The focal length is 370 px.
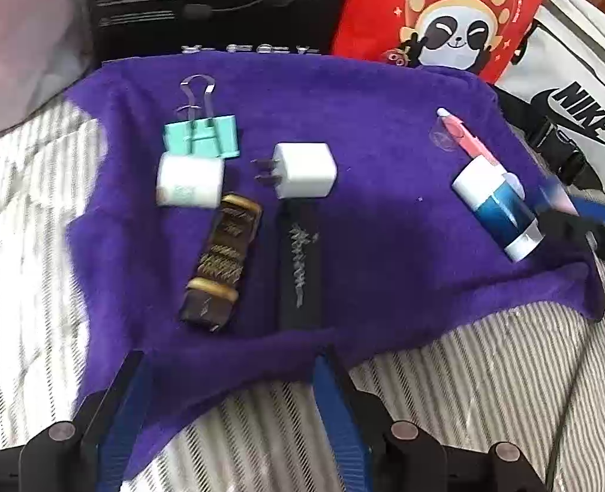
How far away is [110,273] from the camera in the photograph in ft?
0.43

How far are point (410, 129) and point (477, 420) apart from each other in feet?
0.74

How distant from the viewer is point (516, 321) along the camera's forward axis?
0.23 meters

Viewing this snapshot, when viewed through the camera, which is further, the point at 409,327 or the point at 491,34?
the point at 491,34

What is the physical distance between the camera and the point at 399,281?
0.681ft

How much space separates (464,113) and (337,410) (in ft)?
1.05

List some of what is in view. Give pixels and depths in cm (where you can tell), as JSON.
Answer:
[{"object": "white Nike bag", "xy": [586, 101]}, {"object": "pink pen", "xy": [466, 138], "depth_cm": 29.6}, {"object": "green binder clip", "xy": [201, 135], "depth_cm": 20.6}, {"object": "purple towel", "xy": [376, 233], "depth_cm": 22.1}, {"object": "white charger", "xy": [304, 170], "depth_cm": 20.0}, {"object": "black Horizon box", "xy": [298, 263], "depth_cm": 18.2}]

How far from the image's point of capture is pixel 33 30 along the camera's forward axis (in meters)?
0.16

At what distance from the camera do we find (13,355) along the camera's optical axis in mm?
133

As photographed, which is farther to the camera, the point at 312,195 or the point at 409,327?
the point at 312,195

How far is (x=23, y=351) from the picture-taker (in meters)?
0.14

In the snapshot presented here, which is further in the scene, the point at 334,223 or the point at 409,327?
the point at 334,223

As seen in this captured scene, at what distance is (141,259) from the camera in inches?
5.82

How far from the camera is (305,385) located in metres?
0.17

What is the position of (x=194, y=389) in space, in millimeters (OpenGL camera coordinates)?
(-38, -53, -124)

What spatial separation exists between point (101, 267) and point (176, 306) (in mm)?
40

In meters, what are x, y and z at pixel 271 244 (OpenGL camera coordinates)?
(-0.016, 0.001, -0.198)

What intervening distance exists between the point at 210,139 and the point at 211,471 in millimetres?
181
